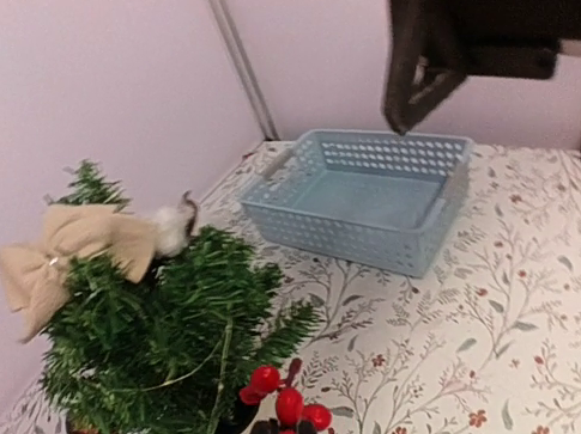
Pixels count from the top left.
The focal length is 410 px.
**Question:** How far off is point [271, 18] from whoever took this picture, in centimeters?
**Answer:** 77.0 centimeters

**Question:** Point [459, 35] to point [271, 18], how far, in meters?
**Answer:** 0.675 meters

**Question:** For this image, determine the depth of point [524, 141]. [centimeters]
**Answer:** 64.8 centimeters

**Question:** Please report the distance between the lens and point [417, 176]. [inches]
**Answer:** 24.3 inches

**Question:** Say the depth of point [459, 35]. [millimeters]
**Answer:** 186 millimeters

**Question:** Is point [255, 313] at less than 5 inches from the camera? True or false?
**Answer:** False

